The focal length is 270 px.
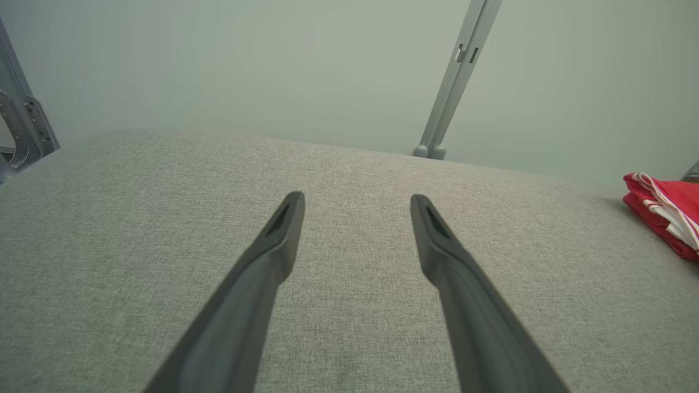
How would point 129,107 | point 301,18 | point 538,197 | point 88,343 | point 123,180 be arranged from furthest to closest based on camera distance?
point 129,107
point 301,18
point 538,197
point 123,180
point 88,343

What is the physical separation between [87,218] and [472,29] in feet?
2.316

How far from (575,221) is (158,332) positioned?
0.427 metres

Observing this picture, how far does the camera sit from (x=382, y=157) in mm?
371

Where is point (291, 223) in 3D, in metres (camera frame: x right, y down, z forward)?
(-0.018, 0.012, 0.087)

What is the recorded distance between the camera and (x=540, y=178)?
1.363ft

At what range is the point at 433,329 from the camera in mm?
180

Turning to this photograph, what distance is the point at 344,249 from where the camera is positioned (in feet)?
0.724

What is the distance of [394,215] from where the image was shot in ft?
0.867

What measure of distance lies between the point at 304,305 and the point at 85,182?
0.240 m

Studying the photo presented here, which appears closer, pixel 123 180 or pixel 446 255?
pixel 446 255

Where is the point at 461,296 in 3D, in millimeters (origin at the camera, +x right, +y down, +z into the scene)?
(28, 27, 66)

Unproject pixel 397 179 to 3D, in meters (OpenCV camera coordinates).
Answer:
(0.061, -0.010, 0.324)

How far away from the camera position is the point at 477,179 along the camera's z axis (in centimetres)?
36.4

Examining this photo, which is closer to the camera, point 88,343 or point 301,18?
point 88,343

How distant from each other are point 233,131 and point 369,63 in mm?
365

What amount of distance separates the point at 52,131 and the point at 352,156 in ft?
2.513

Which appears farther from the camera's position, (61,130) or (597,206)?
(61,130)

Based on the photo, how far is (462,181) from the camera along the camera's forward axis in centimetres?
35.0

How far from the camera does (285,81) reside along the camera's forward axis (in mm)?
600

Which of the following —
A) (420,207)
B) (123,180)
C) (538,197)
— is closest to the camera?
(420,207)

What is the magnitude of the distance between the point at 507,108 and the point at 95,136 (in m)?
0.825

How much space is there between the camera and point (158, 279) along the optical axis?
0.177 meters
